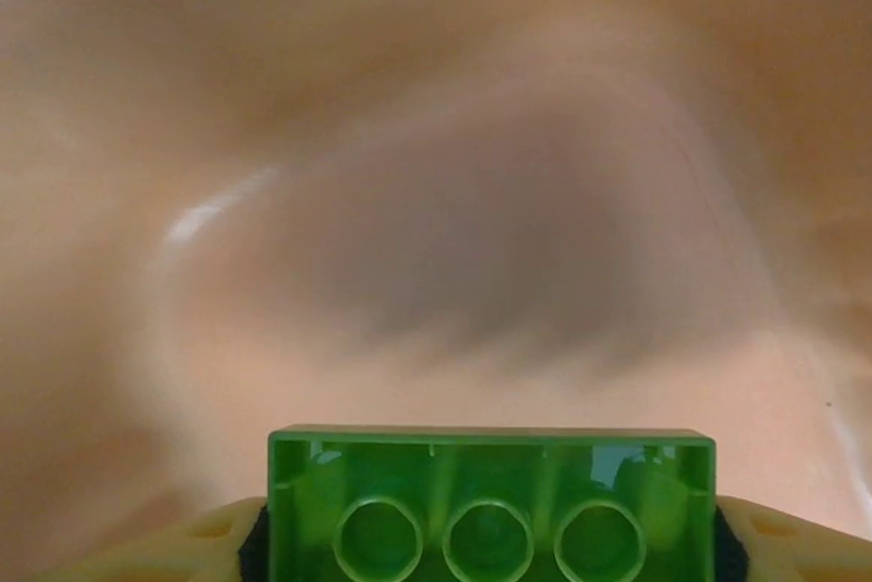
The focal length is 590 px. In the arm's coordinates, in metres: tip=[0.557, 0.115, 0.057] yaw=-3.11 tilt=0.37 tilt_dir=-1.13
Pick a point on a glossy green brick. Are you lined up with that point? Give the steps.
Glossy green brick: at (489, 540)
Going straight down, the gripper lands at: (492, 531)
Gap right in the image ≈ 0.001 m
Gap up in the image ≈ 0.004 m
Image right, in the arm's axes = (cos(yaw), sin(yaw)) = (cos(-3.11), sin(-3.11)) = (-1.000, -0.032)
Image up, in the arm's axes = (-sin(yaw), cos(yaw)) = (0.032, -1.000)
Move = gap right × image right + gap up × image up = 0.001 × (-1.000, -0.032) + 0.004 × (0.032, -1.000) = (-0.001, -0.004) m
Target = tip + move = (0.557, 0.115) + (-0.001, -0.004) = (0.556, 0.111) m
Distance to move = √((-0.001)² + (-0.004)²) = 0.004 m
Lined up (within 0.02 m)? 0.004 < 0.02, so yes
